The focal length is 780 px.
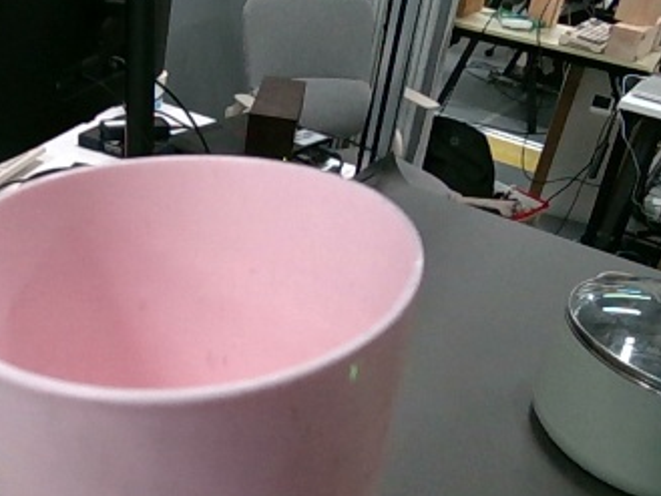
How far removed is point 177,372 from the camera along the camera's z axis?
0.488 ft

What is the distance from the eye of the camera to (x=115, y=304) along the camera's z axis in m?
0.140

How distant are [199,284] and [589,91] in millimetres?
2871

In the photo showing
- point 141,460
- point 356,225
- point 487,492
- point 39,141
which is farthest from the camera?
point 39,141

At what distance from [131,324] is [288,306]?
30 millimetres

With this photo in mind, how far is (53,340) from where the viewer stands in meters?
0.132

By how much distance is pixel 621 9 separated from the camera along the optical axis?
8.305 feet

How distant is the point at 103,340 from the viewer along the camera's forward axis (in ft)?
0.461

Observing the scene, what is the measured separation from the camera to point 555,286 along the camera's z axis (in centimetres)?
115.6

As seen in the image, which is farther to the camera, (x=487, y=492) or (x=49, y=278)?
(x=487, y=492)

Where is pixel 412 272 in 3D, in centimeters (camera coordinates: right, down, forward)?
(1.0, 0.3, 10.4)

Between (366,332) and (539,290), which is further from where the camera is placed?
(539,290)

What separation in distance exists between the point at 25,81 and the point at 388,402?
0.917 metres

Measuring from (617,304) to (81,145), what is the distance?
3.082ft

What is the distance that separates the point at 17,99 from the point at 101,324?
0.861 m

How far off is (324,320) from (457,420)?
0.748 meters

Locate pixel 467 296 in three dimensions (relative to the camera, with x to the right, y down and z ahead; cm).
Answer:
(18.4, 6.8, 109.1)

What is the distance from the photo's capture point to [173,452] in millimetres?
80

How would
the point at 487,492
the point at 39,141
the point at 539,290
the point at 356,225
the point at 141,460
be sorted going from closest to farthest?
the point at 141,460 < the point at 356,225 < the point at 487,492 < the point at 39,141 < the point at 539,290

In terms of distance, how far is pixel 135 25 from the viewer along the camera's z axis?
101.0cm

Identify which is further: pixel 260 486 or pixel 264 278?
pixel 264 278

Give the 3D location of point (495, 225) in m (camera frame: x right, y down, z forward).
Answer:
(0.265, -0.034, 1.311)

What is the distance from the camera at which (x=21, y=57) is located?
888 millimetres
